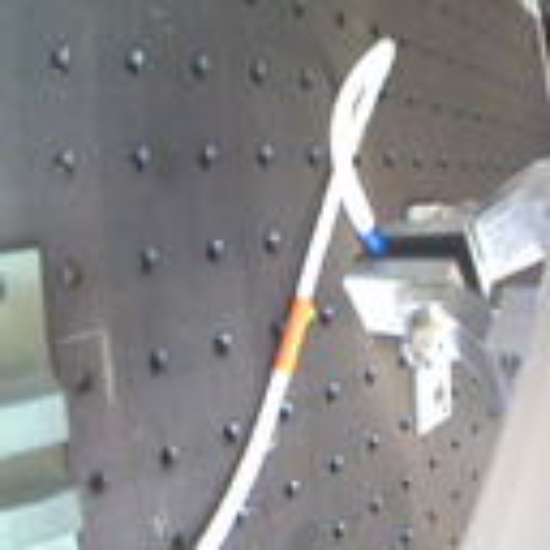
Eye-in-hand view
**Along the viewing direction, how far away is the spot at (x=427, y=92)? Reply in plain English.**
From the lens, the spot at (x=427, y=92) is about 23.0 centimeters away.

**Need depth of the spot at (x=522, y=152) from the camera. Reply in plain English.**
From the viewpoint of this photo, the spot at (x=522, y=152) is 30.8 centimeters away.

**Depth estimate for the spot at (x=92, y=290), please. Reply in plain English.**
The spot at (x=92, y=290) is at a depth of 12.7 centimeters.

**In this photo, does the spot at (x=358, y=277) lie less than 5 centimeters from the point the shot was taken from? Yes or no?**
No.

